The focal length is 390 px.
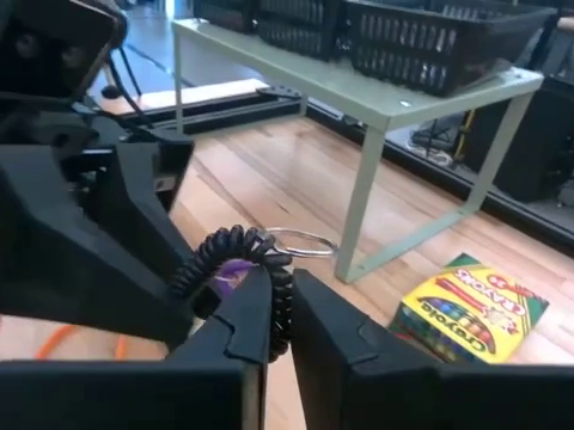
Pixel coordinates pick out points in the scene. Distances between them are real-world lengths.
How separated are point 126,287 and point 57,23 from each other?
9.8 cm

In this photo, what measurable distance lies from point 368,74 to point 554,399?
322 millimetres

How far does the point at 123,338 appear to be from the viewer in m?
0.27

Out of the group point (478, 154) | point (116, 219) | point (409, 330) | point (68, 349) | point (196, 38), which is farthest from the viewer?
point (478, 154)

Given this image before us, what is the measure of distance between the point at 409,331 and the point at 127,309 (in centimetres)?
23.9

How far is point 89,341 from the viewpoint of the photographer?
10.23 inches

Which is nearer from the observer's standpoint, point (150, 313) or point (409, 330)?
point (150, 313)

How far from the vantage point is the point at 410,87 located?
12.22 inches

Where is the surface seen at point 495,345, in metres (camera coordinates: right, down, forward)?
(0.141, 0.089, 0.277)

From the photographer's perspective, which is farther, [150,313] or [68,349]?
[68,349]

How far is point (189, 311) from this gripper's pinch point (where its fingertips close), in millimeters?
33

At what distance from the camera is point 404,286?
352 millimetres

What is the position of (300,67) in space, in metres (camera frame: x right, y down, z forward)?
(0.011, -0.126, 0.334)

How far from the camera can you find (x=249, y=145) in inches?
21.35

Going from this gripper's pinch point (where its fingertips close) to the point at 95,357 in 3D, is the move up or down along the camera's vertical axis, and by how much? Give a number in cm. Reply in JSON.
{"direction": "down", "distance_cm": 7.8}

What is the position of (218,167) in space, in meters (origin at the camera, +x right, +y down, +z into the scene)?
(-0.087, -0.059, 0.481)

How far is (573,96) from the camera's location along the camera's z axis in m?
1.97

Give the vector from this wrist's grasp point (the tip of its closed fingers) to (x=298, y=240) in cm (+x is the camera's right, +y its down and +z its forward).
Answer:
(1.1, 0.6, 27.4)

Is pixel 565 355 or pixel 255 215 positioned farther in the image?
pixel 255 215

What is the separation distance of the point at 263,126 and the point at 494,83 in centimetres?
33.2

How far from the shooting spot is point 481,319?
0.969 ft

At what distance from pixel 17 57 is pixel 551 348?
15.23 inches

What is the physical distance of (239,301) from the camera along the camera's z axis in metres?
0.08

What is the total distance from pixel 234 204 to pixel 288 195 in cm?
6.6

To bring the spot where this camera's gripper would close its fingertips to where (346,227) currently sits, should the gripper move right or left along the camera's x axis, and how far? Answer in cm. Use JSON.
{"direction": "right", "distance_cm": 4.7}

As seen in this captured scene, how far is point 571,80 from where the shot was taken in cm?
218.0

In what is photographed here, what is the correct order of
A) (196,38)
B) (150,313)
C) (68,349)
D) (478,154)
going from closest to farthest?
(150,313) → (68,349) → (196,38) → (478,154)
